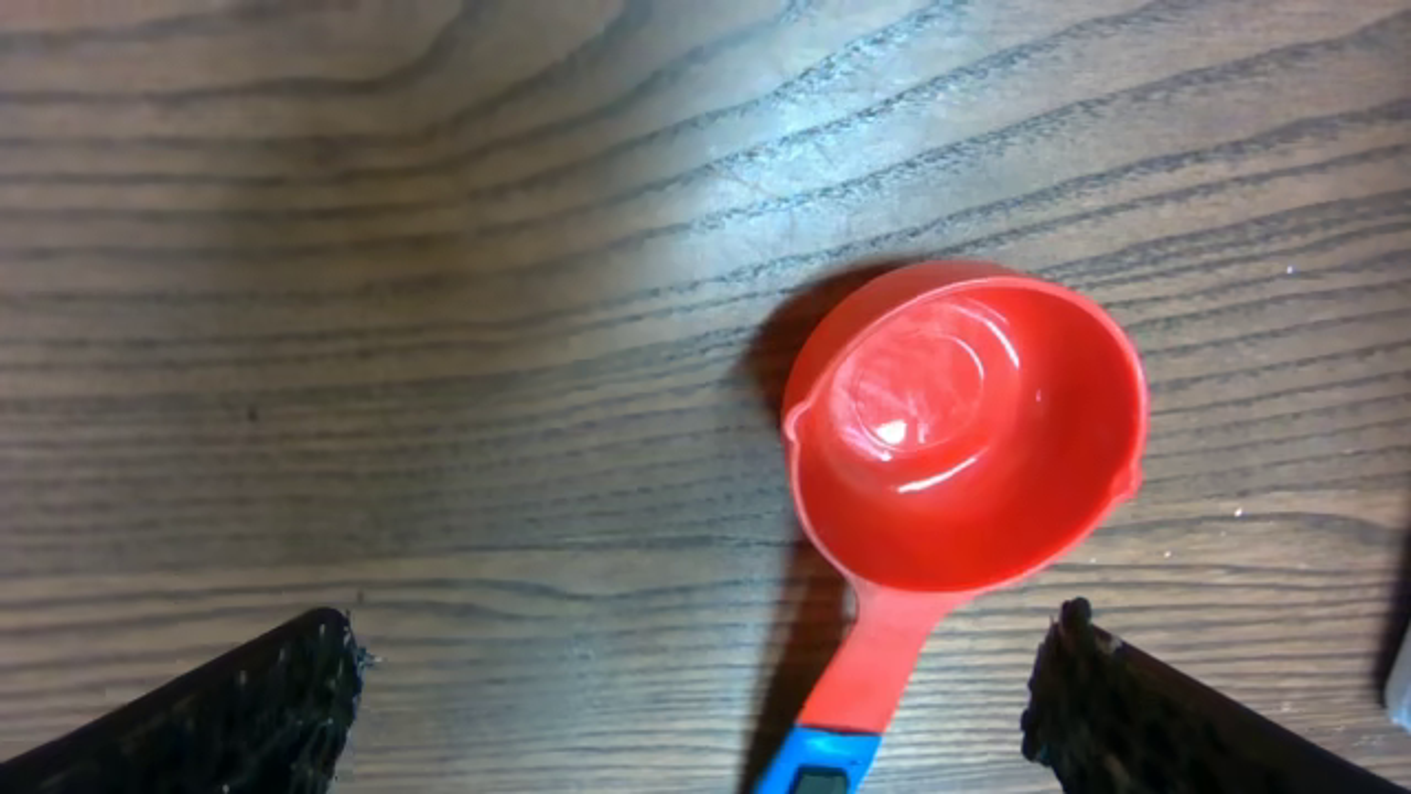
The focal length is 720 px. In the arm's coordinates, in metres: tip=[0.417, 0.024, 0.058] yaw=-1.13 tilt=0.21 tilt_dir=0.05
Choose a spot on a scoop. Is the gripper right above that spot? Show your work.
Scoop: at (966, 389)
Going straight down, the gripper lands at: (680, 473)
Gap right in the picture ≈ 0.060 m
Gap up in the picture ≈ 0.020 m
Picture right, in the arm's axes = (cos(yaw), sin(yaw)) = (cos(-1.13), sin(-1.13)) = (0.427, -0.904)
Picture up, in the arm's axes = (-sin(yaw), cos(yaw)) = (0.904, 0.427)
Move = gap right × picture right + gap up × picture up = 0.060 × (0.427, -0.904) + 0.020 × (0.904, 0.427) = (0.044, -0.046) m
New position = tip + move = (0.417, 0.024) + (0.044, -0.046) = (0.461, -0.022) m
Distance to move = √(0.044² + (-0.046)²) = 0.064 m
Lined up (within 0.02 m)? 0.064 ≥ 0.02, so no
